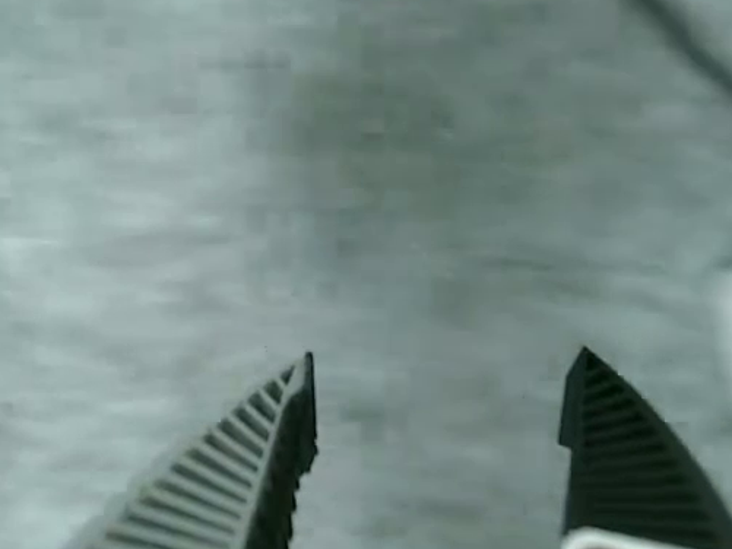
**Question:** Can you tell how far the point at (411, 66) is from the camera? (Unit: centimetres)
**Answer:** Maybe 14.3 centimetres.

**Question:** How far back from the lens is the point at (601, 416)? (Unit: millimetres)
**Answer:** It's roughly 101 millimetres from the lens.

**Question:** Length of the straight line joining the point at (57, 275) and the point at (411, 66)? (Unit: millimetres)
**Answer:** I'd say 93 millimetres.

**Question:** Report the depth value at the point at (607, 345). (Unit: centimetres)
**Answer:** About 15.8 centimetres from the camera.

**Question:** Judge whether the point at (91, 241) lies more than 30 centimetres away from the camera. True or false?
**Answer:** False

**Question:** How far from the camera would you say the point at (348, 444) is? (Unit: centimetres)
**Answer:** Estimated at 16.4 centimetres.

